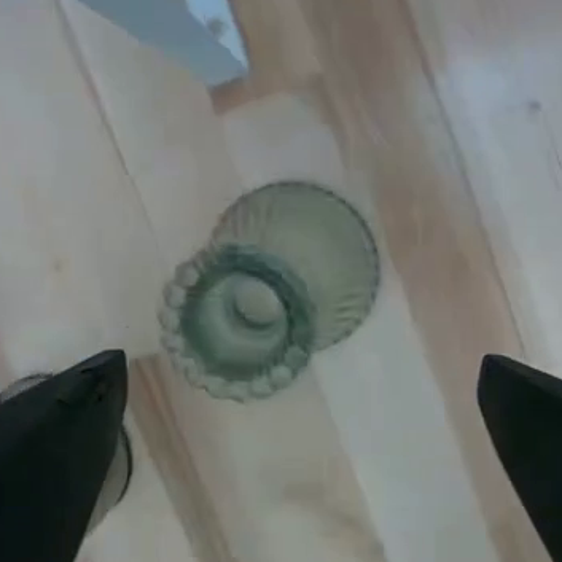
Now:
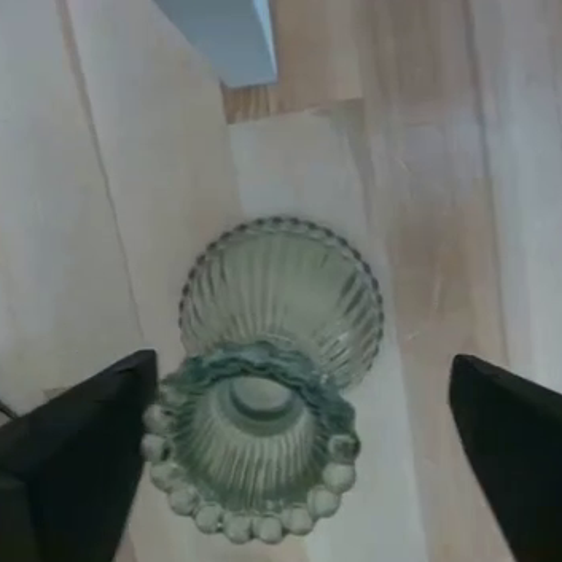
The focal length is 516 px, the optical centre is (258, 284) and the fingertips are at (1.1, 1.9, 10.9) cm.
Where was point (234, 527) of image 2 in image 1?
[239, 392]
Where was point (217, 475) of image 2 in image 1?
[223, 359]
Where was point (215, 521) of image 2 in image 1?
[225, 390]
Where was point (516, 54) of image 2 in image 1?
[445, 6]
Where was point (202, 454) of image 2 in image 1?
[211, 346]
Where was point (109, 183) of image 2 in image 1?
[135, 185]
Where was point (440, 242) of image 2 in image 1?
[413, 178]
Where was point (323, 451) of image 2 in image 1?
[289, 340]
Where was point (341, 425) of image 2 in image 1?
[304, 320]
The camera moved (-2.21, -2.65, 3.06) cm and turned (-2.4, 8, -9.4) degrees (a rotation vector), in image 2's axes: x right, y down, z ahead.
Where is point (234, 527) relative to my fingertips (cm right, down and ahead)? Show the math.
Same point in image 1: (239, 392)
Lens distortion: small
Without the rotation = (239, 392) rotated by (2.4, -8, 9.4) degrees = (151, 361)
Shift in y = 361 - 527 = -166 px
Pixels from centre = 361 - 284 = 77 px
Depth = (focal length * move down - pixels from centre * move ahead) / shift = (516 * (-2.65) - 77 * 3.06) / (-166) = (-1367.4 - 235.62) / (-166) = -1603.02 / (-166) = 9.7 cm
Right of the camera = (x - centre x) * depth / focal length = (234 - 258) * 9.7 / 516 = -0.5 cm
Down from the camera = (y - centre y) * depth / focal length = (527 - 284) * 9.7 / 516 = 4.6 cm
Offset = (right, down, depth) - fingertips = (-0.5, 4.6, 9.7) - (1.1, 1.9, 10.9) = (-1.6, 2.7, -1.2) cm
Between the fingers? no
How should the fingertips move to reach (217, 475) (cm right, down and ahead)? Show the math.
Same point in image 1: (223, 359)
Lens distortion: small
Without the rotation = (223, 359) rotated by (2.4, -8, 9.4) degrees = (140, 326)
Shift in y = 326 - 475 = -149 px
Pixels from centre = 326 - 284 = 42 px
Depth = (focal length * move down - pixels from centre * move ahead) / shift = (516 * (-2.65) - 42 * 3.06) / (-149) = (-1367.4 - 128.52) / (-149) = -1495.92 / (-149) = 10.0 cm
Right of the camera = (x - centre x) * depth / focal length = (217 - 258) * 10.0 / 516 = -0.8 cm
Down from the camera = (y - centre y) * depth / focal length = (475 - 284) * 10.0 / 516 = 3.7 cm
Offset = (right, down, depth) - fingertips = (-0.8, 3.7, 10.0) - (1.1, 1.9, 10.9) = (-1.9, 1.8, -0.9) cm
Between the fingers? maybe
